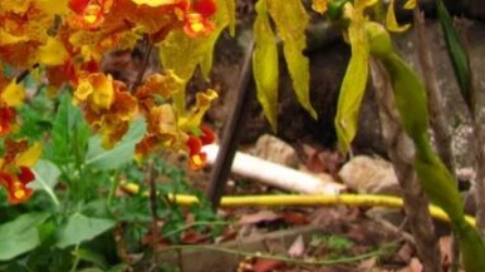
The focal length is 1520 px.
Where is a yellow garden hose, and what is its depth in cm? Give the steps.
Position in the image: (299, 201)
Opposite edges: (121, 188), (473, 218)
Size in the image = √((473 − 121)² + (218 − 188)²) = 353 px
Physical size ≈ 60.2 cm
Distance from the camera = focal length × physical size ÷ size in the image = 1520 × 60.2 ÷ 353 = 259.2 cm
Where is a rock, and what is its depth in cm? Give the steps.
Position in the image: (370, 176)
Opposite edges: (341, 169), (397, 182)
Size in the image = √((397 − 341)² + (182 − 169)²) = 57 px
Physical size ≈ 11.0 cm
Distance from the camera = focal length × physical size ÷ size in the image = 1520 × 11.0 ÷ 57 = 293.3 cm
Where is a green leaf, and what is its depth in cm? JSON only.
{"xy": [287, 24], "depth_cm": 148.0}
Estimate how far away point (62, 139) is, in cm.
220.0
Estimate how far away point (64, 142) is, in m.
2.19
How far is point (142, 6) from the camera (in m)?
1.38
